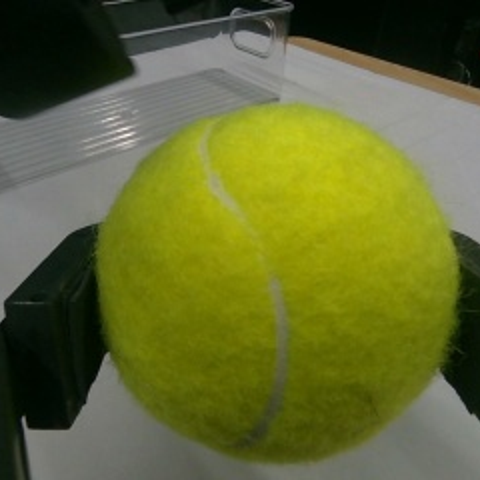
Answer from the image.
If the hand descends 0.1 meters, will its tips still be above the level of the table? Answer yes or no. No.
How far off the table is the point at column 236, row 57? Its height is 0.042 meters.
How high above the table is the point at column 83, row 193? Its height is 0.000 meters.
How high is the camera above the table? It's 0.142 meters up.
